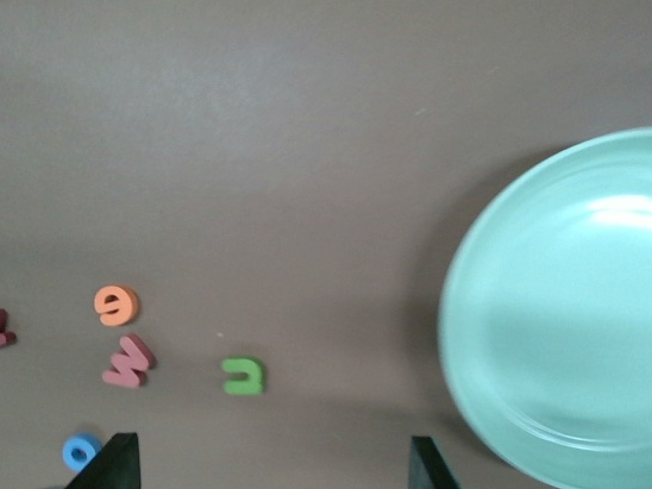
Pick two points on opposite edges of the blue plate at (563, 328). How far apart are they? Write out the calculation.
True span ~ 18.5 cm
Edges: (562, 152), (562, 488)
Span in the image = 488 - 152 = 336 px
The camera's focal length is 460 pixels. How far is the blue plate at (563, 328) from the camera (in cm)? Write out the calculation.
Distance from the camera = focal length * true span / span in the image = 460 * 18.5 / 336 = 25.3 cm
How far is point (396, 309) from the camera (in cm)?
27.7
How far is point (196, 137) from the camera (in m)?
0.28
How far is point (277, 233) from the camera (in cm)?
27.9
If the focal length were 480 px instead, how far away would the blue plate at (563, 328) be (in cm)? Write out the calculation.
Distance from the camera = focal length * true span / span in the image = 480 * 18.5 / 336 = 26.4 cm
